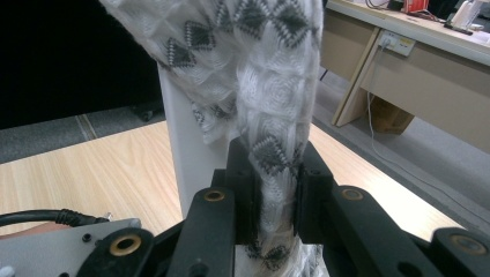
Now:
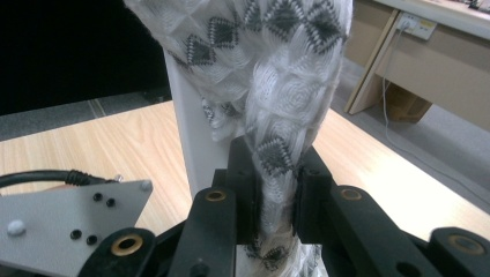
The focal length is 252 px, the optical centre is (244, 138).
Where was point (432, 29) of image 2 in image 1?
[411, 46]
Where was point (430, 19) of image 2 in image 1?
[409, 36]
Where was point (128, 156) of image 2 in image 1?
[119, 180]
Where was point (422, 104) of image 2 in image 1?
[405, 116]
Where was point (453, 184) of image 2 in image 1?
[437, 193]
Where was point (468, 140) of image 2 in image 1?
[449, 150]
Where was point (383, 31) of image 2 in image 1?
[366, 47]
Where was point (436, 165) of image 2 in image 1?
[420, 175]
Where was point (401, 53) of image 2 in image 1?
[384, 68]
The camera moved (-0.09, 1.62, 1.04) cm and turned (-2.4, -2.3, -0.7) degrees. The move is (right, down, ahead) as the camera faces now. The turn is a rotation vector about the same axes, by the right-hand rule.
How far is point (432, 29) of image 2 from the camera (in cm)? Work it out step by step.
Match in image 1: (411, 46)
Lens distortion: small
Corrected for the turn = (411, 46) rotated by (2.4, 2.3, 0.7) degrees = (430, 33)
Shift in y = 33 - 29 = 4 px, too small to triangulate
Depth ≈ 123.2 cm
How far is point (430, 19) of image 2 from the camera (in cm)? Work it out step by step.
Match in image 1: (409, 36)
Lens distortion: small
Corrected for the turn = (409, 36) rotated by (2.4, 2.3, 0.7) degrees = (428, 23)
Shift in y = 23 - 19 = 4 px, too small to triangulate
Depth ≈ 121.3 cm
